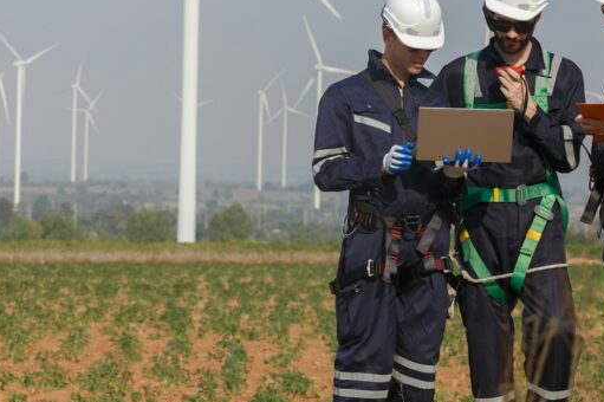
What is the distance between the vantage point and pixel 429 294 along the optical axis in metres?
6.57

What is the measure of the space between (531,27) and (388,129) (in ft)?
2.72

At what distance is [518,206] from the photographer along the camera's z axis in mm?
6633

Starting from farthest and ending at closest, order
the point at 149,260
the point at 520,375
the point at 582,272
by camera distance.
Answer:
the point at 149,260
the point at 520,375
the point at 582,272

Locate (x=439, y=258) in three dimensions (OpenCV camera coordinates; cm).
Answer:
(63, 26, 650)

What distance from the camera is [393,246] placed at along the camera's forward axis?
6.39 meters

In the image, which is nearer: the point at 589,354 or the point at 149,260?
the point at 589,354

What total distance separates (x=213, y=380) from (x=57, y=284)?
1456cm

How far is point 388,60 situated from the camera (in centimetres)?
668

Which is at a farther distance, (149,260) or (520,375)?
(149,260)

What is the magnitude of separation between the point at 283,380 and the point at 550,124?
7.88 m

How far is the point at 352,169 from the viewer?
6378 millimetres

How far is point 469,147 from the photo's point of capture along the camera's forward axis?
6052mm

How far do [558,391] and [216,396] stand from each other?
21.8 ft

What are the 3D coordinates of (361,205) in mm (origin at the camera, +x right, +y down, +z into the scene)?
(275, 19, 6516)

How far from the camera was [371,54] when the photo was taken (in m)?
6.74

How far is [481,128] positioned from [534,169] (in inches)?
26.4

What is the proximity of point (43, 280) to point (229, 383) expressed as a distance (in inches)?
652

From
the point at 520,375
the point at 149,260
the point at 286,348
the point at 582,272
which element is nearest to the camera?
the point at 582,272

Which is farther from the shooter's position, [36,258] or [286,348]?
[36,258]

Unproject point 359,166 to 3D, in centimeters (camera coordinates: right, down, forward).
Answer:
(26, -16, 638)

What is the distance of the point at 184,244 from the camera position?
47437mm

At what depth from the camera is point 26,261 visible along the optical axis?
42.6 meters
